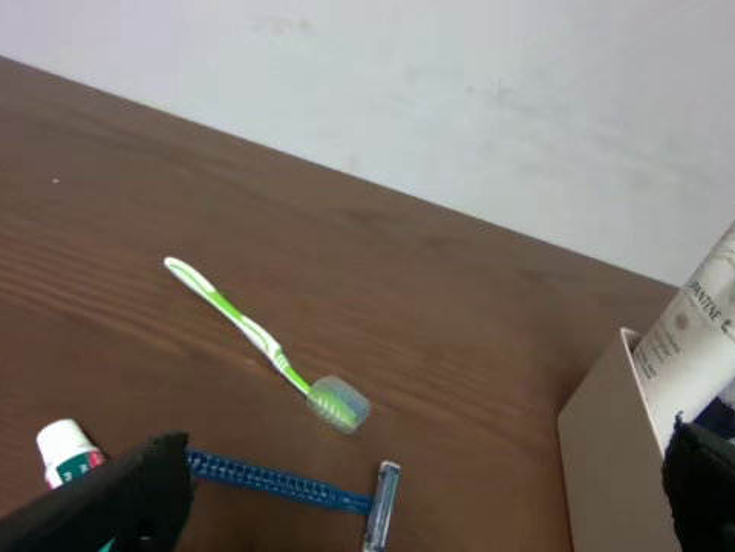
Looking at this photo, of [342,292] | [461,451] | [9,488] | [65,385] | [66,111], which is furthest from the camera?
[66,111]

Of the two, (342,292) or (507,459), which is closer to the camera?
(507,459)

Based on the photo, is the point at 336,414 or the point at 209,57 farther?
the point at 209,57

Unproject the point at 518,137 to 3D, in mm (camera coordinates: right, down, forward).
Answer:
(173, -159, 555)

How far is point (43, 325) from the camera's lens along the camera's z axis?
0.306 metres

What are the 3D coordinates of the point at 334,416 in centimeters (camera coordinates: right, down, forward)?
(-1.9, 8.3, 29.7)

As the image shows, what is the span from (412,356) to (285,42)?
375mm

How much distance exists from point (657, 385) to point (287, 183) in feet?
1.332

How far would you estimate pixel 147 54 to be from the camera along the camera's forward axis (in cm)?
57.5

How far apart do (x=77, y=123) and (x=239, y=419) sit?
0.391 meters

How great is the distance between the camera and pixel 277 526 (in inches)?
9.55

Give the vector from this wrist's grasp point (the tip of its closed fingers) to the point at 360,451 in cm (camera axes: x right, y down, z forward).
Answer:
(-1.2, 6.8, 19.5)

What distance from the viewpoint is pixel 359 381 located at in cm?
33.5

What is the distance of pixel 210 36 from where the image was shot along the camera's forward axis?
553 mm

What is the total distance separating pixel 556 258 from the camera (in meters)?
0.582

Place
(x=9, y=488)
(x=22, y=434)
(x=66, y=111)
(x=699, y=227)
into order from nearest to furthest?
(x=9, y=488), (x=22, y=434), (x=66, y=111), (x=699, y=227)

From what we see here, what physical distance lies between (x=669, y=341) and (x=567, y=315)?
22.8cm

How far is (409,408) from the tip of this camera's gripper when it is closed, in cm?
23.9

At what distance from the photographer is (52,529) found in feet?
0.215

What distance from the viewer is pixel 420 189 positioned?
1.991 feet

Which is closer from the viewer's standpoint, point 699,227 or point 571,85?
point 571,85

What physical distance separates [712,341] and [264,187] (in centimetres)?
41.8

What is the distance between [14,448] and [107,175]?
0.277 meters

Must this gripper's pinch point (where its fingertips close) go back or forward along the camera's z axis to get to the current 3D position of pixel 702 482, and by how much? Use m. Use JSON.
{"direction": "back", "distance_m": 0.017}

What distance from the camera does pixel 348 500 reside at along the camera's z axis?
261 mm

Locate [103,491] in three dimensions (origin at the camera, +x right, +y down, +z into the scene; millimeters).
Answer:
(-38, 31, 75)

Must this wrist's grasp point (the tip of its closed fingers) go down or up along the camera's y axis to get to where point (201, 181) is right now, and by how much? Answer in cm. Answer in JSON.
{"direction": "up", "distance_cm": 12.4}
